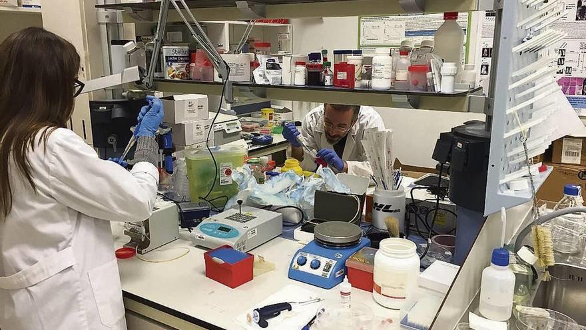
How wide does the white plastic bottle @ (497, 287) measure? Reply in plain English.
Best guess: 0.08 meters.
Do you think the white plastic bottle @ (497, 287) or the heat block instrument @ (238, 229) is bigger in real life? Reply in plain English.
That would be the heat block instrument.
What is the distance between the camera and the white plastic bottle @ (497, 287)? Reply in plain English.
Somewhere near 1.62 meters.
